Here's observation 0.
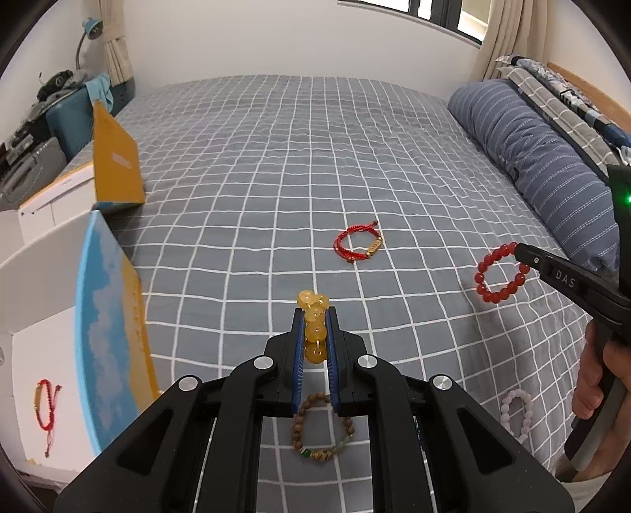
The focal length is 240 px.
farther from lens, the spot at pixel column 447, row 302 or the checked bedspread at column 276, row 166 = checked bedspread at column 276, row 166
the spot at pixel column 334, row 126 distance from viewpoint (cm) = 59.4
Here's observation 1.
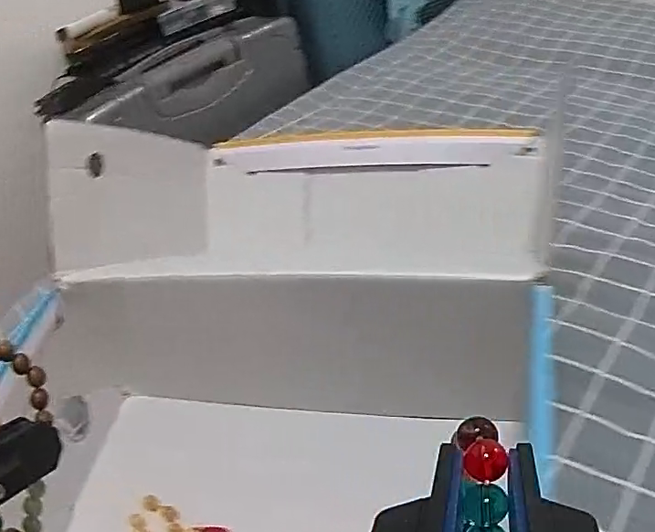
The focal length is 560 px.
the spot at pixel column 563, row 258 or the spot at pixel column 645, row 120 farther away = spot at pixel column 645, row 120
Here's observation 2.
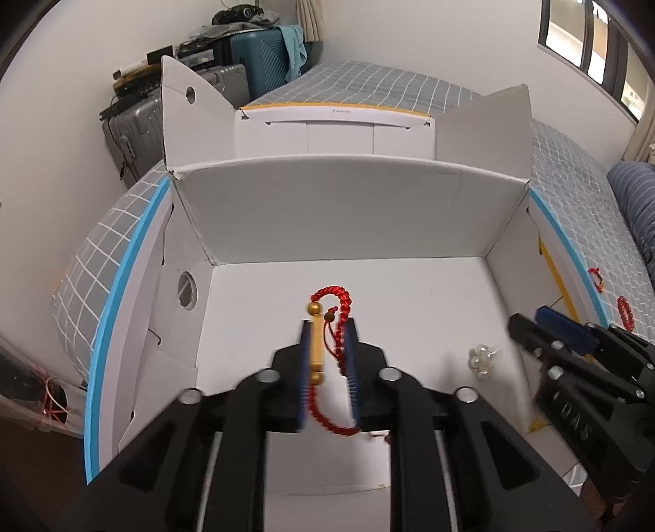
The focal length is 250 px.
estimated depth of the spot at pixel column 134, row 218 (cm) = 29.0
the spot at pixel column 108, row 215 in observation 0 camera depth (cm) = 31.2
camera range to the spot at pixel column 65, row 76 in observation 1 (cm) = 89.5
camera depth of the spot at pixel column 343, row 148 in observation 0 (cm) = 51.1
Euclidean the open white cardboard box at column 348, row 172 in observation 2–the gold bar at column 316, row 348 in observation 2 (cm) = 13.3
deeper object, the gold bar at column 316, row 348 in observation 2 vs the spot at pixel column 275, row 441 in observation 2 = spot at pixel column 275, row 441 in observation 2
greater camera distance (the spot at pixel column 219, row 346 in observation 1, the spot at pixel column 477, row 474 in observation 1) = spot at pixel column 219, row 346 in observation 1
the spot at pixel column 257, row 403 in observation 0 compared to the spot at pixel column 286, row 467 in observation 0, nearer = spot at pixel column 257, row 403 in observation 0
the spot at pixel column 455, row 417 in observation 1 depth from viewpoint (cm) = 35.0
